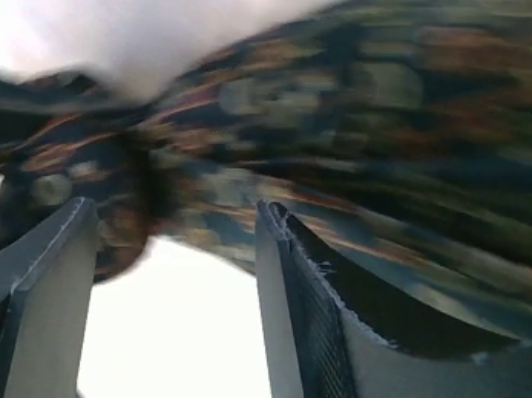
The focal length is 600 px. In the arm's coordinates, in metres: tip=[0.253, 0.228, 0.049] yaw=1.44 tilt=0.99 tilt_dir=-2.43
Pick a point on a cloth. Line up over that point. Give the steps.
Cloth: at (463, 121)
Spot straight below the gripper: (245, 191)
Error right in the picture ≈ 0.055 m
Error up in the picture ≈ 0.030 m
Picture right, in the arm's axes = (cos(yaw), sin(yaw)) = (cos(1.44), sin(1.44)) = (0.130, 0.991)
Picture up, in the arm's axes = (-sin(yaw), cos(yaw)) = (-0.991, 0.130)
Move = error right * picture right + error up * picture up = 0.055 * (0.130, 0.991) + 0.030 * (-0.991, 0.130) = (-0.023, 0.058) m
New position = tip + move = (0.253, 0.228) + (-0.023, 0.058) = (0.230, 0.286) m
Distance to move = sqrt((-0.023)^2 + 0.058^2) = 0.062 m
Lined up before moving (within 0.02 m)? 0.062 >= 0.02, so no
